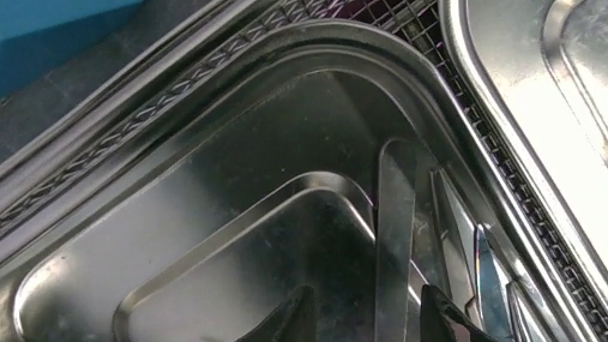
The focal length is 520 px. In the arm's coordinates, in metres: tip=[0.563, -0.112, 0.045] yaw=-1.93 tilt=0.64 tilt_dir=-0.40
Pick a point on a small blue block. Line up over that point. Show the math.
Small blue block: pixel (10, 5)
Going straight down, the gripper lands at: (364, 271)
Error right in the image ≈ -0.080 m
Error up in the image ≈ 0.077 m
Image right, in the arm's axes = (cos(yaw), sin(yaw)) = (cos(-1.93), sin(-1.93)) = (-0.352, -0.936)
Image up, in the arm's axes = (-sin(yaw), cos(yaw)) = (0.936, -0.352)
Move = error right × image right + error up × image up = -0.080 × (-0.352, -0.936) + 0.077 × (0.936, -0.352) = (0.100, 0.048) m
Target = tip + move = (0.563, -0.112) + (0.100, 0.048) = (0.663, -0.064) m
Distance to move = √(0.100² + 0.048²) = 0.111 m
Lined up already (within 0.02 m)? 0.111 ≥ 0.02, so no
